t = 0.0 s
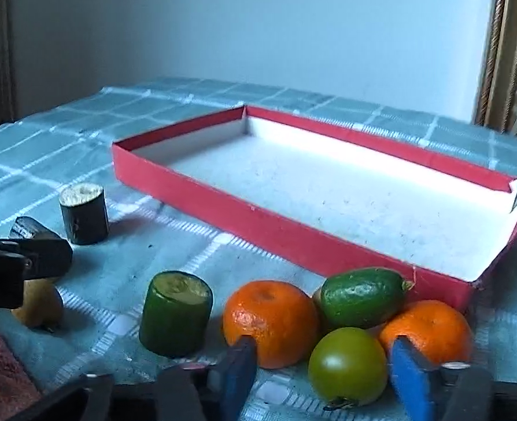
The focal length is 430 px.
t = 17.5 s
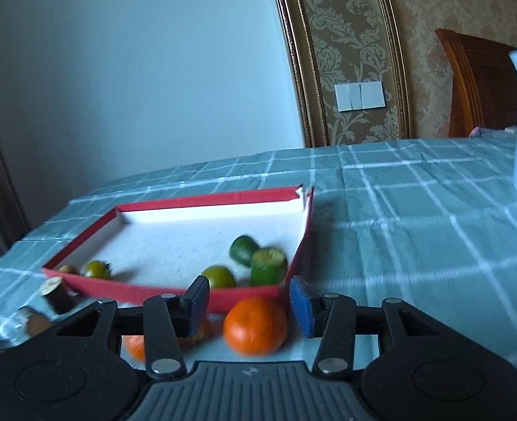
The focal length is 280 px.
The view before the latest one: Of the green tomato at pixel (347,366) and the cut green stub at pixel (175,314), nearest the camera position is the green tomato.
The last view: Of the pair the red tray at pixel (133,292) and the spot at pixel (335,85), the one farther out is the spot at pixel (335,85).
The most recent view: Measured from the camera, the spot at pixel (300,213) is 37 centimetres away.
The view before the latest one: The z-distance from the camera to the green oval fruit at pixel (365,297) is 19 centimetres.
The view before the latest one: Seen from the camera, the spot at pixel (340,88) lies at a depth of 94 centimetres.
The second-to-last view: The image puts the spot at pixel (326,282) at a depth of 21 centimetres.
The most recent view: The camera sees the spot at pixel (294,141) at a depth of 97 centimetres.
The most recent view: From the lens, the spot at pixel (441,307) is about 18 centimetres away.
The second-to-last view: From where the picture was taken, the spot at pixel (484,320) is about 23 centimetres away.
